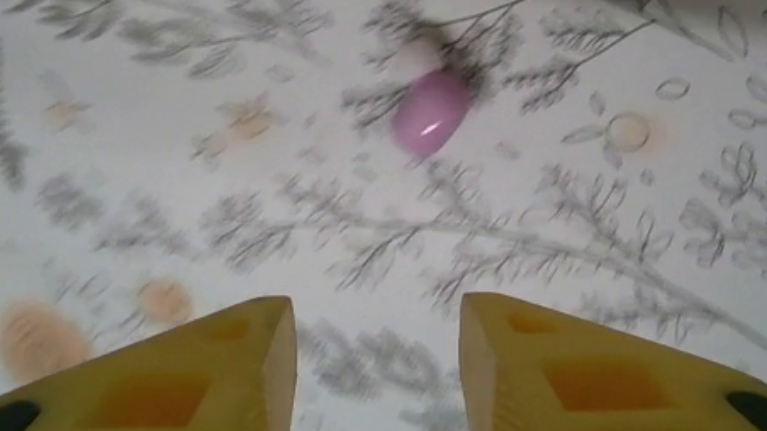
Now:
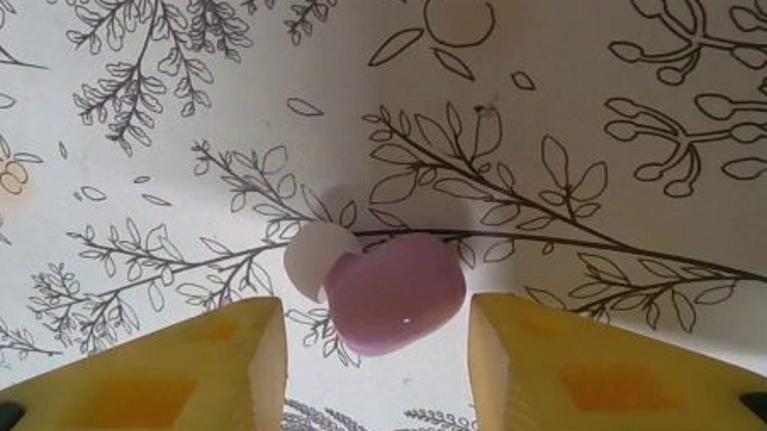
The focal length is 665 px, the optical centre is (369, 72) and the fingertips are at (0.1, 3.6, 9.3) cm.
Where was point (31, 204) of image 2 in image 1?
[254, 148]
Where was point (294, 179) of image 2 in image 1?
[476, 189]
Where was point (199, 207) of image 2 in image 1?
[394, 188]
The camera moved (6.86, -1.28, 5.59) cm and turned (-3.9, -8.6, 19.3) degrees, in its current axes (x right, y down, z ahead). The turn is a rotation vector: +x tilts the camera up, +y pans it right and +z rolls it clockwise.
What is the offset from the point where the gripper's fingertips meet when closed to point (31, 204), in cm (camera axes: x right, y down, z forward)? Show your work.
In image 1: (254, 148)
Lens distortion: small
With the camera's turn undone = (254, 148) rotated by (3.9, 8.6, -19.3) degrees = (377, 119)
Disparity in x = 377 - 31 = 346 px
Pixels from centre = 377 - 369 = 8 px
Depth = (focal length × move right - pixels from centre × move ahead) / disparity = (665 × 6.86 - 8 × 5.59) / 346 = (4561.9 - 44.72) / 346 = 4517.18 / 346 = 13.1 cm
Right of the camera = (x - centre x) × depth / focal length = (31 - 369) × 13.1 / 665 = -6.7 cm
Down from the camera = (y - centre y) × depth / focal length = (204 - 72) × 13.1 / 665 = 2.6 cm
From the fingertips = (right, down, depth) - fingertips = (-6.7, 2.6, 13.1) - (0.1, 3.6, 9.3) = (-6.8, -1.0, 3.8) cm
Between the fingers? no
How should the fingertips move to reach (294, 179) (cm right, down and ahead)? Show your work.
In image 1: (476, 189)
Lens distortion: small
With the camera's turn undone = (476, 189) rotated by (3.9, 8.6, -19.3) degrees = (605, 87)
Disparity in x = 605 - 294 = 311 px
Pixels from centre = 605 - 369 = 236 px
Depth = (focal length × move right - pixels from centre × move ahead) / disparity = (665 × 6.86 - 236 × 5.59) / 311 = (4561.9 - 1319.24) / 311 = 3242.66 / 311 = 10.4 cm
Right of the camera = (x - centre x) × depth / focal length = (294 - 369) × 10.4 / 665 = -1.2 cm
Down from the camera = (y - centre y) × depth / focal length = (179 - 72) × 10.4 / 665 = 1.7 cm
From the fingertips = (right, down, depth) - fingertips = (-1.2, 1.7, 10.4) - (0.1, 3.6, 9.3) = (-1.3, -1.9, 1.1) cm
Between the fingers? no
